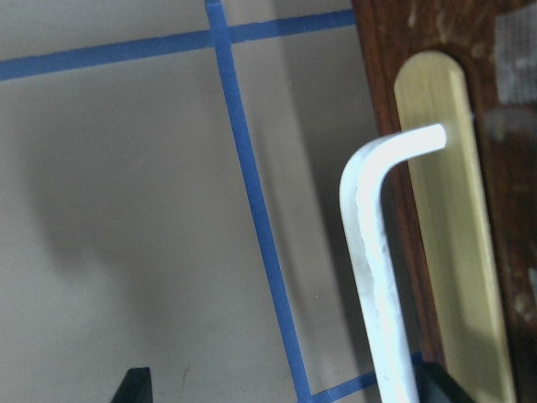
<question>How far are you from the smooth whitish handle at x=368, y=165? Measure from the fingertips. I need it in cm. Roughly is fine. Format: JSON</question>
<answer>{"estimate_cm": 9}</answer>
